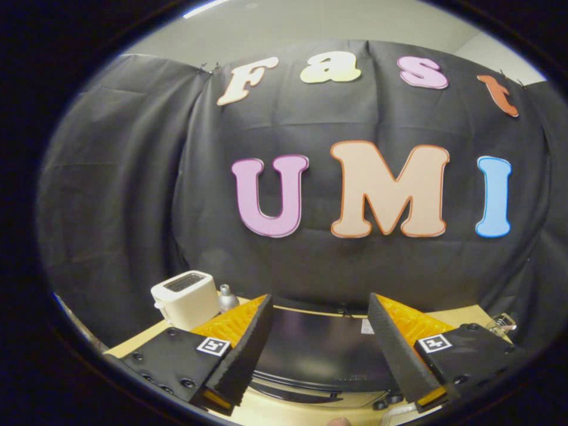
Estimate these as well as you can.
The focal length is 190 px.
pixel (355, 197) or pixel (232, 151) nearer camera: Pixel (355, 197).
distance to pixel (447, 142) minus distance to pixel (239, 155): -30.5 centimetres.
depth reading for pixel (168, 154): 77.7 centimetres.
